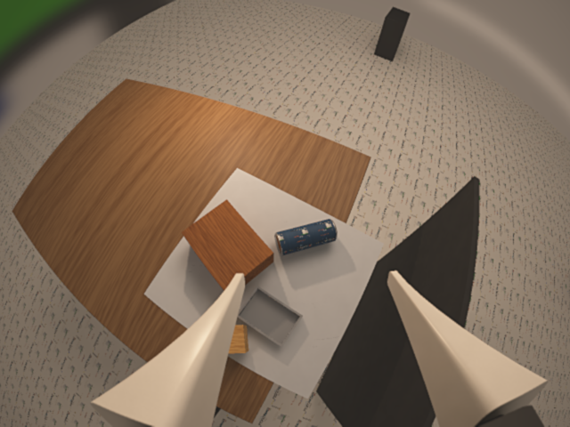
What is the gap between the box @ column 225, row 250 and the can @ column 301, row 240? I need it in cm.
1.6
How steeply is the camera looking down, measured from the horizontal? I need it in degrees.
63
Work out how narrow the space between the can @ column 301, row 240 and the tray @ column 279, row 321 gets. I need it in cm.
8.3
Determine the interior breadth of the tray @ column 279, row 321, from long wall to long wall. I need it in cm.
7.0
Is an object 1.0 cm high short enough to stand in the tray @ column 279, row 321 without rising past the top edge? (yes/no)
Yes.
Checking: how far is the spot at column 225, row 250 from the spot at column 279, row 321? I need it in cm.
18.5
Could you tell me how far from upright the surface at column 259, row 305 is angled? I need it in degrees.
90
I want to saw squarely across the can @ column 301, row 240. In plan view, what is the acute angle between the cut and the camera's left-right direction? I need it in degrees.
70
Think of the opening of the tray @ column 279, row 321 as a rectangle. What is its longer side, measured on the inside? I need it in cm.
10.5
